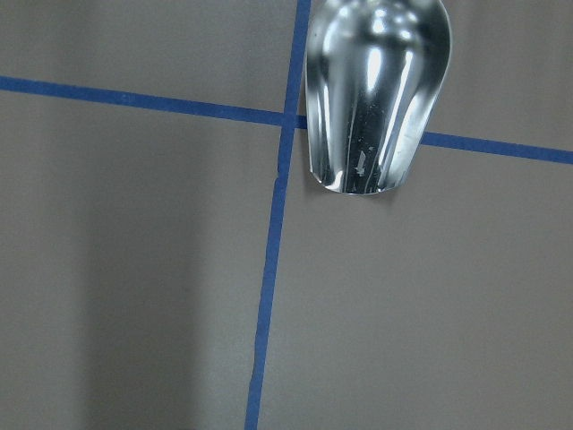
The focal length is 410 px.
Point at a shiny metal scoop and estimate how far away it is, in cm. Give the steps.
Location: (376, 90)
Endpoints: (305, 97), (437, 97)
Apparent size = 437 - 305 = 132 px
True size ≈ 8.9 cm
Depth = focal length · true size / apparent size = 410 · 8.9 / 132 = 27.6 cm
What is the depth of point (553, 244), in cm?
33.2
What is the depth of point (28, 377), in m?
0.32
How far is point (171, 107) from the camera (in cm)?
30.8
